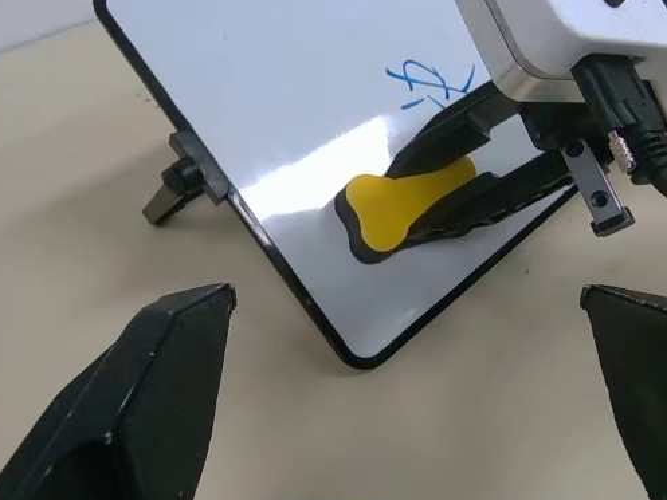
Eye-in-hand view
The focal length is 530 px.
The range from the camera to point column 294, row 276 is 8 inches.
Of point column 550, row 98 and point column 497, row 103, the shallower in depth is point column 550, row 98.
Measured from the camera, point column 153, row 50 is 8 inches away.
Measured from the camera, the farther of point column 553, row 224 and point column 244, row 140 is point column 553, row 224.
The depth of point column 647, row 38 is 5 inches.
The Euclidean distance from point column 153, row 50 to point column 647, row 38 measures 7 inches.
